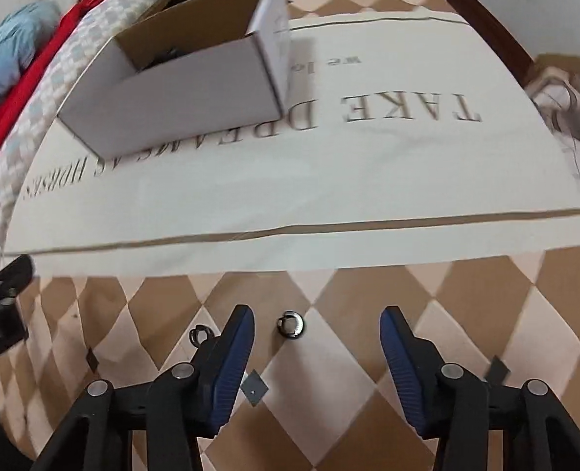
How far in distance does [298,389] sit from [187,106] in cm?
18.7

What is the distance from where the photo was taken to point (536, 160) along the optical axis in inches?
5.71

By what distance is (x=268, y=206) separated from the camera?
0.17 m

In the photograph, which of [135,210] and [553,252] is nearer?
[553,252]

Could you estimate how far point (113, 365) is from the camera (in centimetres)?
15.9

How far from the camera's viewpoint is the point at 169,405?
0.213 ft

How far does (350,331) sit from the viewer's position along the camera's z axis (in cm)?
13.8

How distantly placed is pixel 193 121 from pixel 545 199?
0.24 m

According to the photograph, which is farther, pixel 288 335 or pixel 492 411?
pixel 288 335

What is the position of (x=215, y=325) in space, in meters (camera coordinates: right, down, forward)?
(-0.041, 0.048, 0.155)

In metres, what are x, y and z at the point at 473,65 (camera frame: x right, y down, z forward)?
(0.149, -0.144, 0.188)

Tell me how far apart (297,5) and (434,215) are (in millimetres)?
299

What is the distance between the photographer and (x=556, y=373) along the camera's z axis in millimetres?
98

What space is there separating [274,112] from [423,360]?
17.5 centimetres

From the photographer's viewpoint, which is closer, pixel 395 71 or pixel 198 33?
pixel 395 71

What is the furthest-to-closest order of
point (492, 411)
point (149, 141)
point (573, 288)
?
point (149, 141), point (573, 288), point (492, 411)

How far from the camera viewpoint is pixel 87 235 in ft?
0.68

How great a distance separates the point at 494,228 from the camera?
0.14 metres

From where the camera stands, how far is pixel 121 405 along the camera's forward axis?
68mm

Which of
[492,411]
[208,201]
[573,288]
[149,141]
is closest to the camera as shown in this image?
[492,411]

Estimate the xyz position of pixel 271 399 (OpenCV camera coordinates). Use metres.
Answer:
(-0.010, 0.081, 0.133)

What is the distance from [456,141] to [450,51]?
0.11 m

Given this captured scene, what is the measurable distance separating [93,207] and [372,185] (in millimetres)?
222
